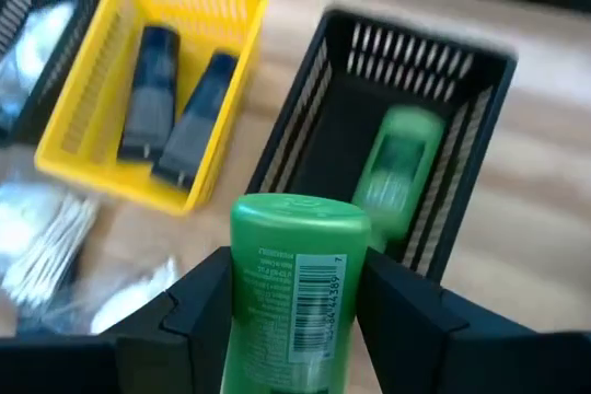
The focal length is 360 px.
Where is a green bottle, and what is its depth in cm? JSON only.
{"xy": [301, 234], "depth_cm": 8.2}
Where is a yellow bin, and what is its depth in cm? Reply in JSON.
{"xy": [218, 23], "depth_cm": 25.8}
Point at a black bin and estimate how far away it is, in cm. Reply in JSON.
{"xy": [381, 65], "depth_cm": 23.6}
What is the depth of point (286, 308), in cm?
8.5
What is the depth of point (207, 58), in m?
0.277
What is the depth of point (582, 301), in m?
0.207
